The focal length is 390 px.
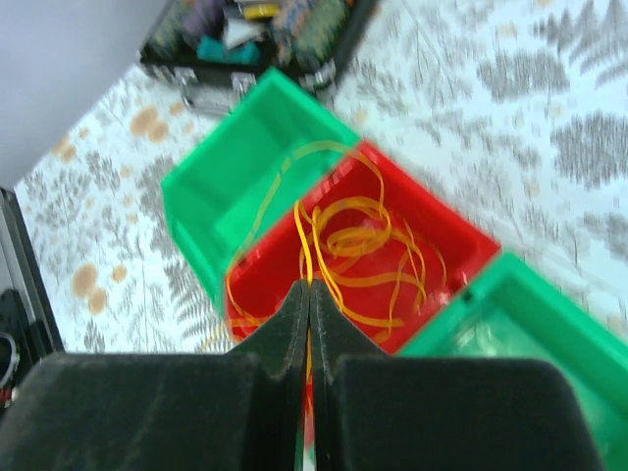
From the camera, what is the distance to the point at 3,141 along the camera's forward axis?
579 mm

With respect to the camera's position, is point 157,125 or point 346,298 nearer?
point 346,298

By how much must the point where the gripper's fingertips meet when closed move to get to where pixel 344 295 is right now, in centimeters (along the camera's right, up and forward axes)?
(2.7, -2.7, 16.9)

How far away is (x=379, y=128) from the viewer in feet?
1.202

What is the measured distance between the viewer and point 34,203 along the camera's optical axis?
1.791 feet

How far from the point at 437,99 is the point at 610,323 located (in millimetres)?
226

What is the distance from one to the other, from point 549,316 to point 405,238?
0.126 m

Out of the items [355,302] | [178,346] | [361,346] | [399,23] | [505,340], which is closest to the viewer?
[361,346]

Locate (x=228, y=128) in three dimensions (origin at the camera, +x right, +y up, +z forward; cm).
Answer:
(-7.5, 9.7, 33.4)

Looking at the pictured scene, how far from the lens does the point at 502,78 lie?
0.335 meters

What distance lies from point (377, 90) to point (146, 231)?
0.294 meters

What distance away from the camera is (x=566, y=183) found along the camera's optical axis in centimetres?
28.6

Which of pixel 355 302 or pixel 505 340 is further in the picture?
pixel 355 302

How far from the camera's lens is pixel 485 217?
0.300 metres

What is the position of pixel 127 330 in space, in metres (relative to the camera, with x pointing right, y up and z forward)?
(-0.195, -0.094, 0.399)

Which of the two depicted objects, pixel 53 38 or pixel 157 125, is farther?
pixel 53 38

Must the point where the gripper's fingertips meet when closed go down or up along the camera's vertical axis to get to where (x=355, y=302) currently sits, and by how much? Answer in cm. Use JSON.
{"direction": "down", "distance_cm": 3.2}

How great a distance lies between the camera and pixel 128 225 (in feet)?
1.489

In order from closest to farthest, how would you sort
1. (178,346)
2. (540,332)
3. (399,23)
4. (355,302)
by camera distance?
(540,332)
(355,302)
(178,346)
(399,23)

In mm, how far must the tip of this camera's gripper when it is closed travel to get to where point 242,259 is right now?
137

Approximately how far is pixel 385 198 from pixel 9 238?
556 millimetres

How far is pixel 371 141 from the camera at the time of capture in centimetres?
36.4

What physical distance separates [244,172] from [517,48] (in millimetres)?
272

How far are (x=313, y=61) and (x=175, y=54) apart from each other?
0.697 feet

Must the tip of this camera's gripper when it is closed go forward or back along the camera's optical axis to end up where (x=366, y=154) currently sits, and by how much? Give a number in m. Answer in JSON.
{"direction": "forward", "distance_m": 0.117}

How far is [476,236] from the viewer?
8.67 inches

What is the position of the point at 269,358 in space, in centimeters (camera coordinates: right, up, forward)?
(-0.9, -2.4, 7.6)
